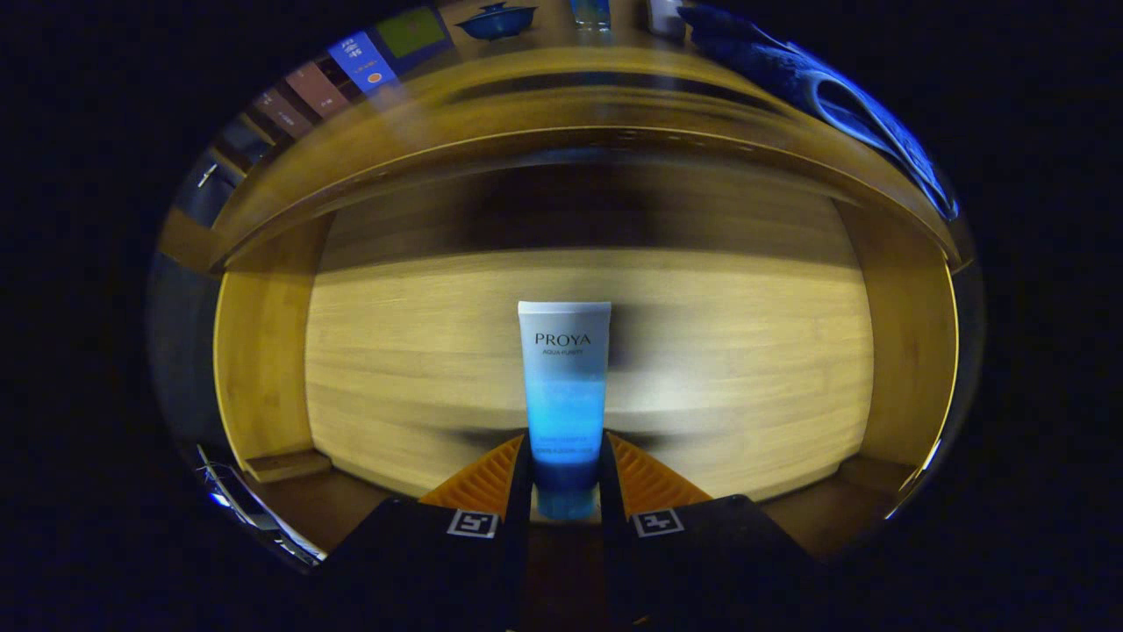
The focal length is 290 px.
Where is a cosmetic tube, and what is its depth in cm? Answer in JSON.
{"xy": [564, 386], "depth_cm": 10.5}
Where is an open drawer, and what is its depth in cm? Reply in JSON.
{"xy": [746, 369], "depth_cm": 12.6}
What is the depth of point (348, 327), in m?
0.15
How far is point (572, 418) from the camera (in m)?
0.11
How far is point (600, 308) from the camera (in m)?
0.10
